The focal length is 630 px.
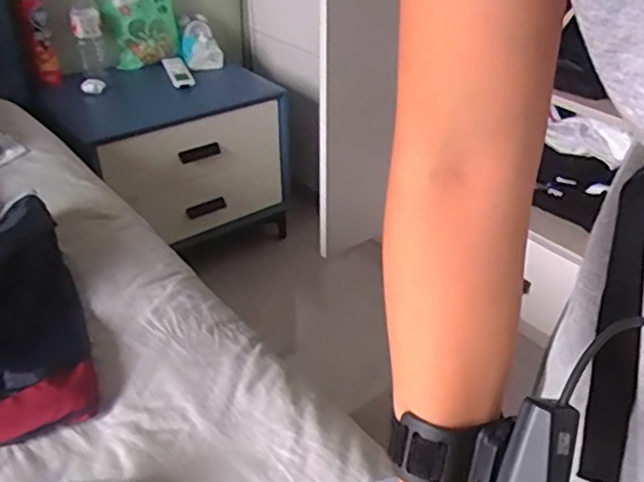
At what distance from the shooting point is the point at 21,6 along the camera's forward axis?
145.4 centimetres

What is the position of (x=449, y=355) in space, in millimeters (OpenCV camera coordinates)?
(62, 55, 301)

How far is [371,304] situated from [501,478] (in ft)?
4.181

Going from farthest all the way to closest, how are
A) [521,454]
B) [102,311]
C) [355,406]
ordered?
[355,406]
[102,311]
[521,454]

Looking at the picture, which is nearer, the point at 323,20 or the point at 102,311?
the point at 102,311

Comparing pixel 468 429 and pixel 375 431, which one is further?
pixel 375 431

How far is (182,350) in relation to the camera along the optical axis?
77.8 cm

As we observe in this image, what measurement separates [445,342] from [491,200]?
0.072 meters

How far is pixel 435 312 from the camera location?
29.8 cm

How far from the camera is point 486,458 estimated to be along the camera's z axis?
0.312 meters

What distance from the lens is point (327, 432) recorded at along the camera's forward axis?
656mm

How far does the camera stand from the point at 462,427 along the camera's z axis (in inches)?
12.33

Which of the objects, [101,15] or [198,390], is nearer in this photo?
[198,390]

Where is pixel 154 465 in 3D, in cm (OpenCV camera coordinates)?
(-16.4, 22.2, 64.7)

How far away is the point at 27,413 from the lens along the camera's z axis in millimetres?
676

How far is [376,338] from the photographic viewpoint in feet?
5.019

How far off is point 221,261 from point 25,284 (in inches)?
33.86

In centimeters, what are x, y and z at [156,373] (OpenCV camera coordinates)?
(-18.9, 15.4, 75.5)

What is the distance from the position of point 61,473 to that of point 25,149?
72.7 cm

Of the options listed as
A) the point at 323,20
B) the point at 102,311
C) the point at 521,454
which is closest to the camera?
the point at 521,454

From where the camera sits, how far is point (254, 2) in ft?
5.896

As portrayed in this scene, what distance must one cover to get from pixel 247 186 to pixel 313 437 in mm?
1100

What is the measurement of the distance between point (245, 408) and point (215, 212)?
99.4cm
